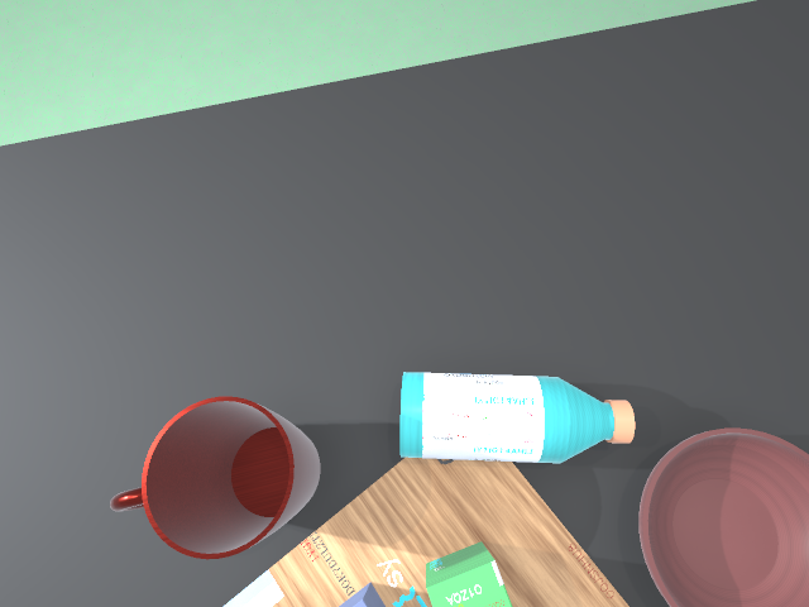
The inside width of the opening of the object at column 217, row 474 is 3.2 in.
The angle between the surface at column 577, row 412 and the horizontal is 29°.
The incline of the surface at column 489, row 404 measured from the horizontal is 11°.
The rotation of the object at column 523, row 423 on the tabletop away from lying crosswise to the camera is 2°.
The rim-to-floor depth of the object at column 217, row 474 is 4.3 in.
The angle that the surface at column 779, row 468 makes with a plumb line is 47°.
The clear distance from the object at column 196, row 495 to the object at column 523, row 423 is 2.4 in.
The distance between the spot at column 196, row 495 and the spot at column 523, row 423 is 8.7 in.
